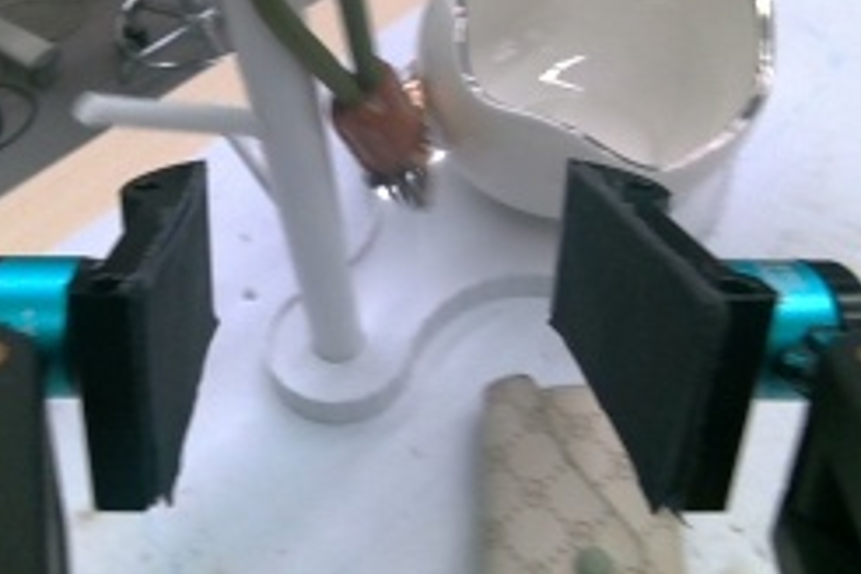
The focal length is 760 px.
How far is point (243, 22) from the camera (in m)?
0.18
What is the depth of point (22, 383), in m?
0.07
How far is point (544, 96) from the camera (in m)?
0.34
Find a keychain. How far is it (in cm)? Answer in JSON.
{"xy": [376, 117], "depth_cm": 20.0}
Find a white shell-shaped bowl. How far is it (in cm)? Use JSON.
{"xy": [593, 54], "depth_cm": 34.7}
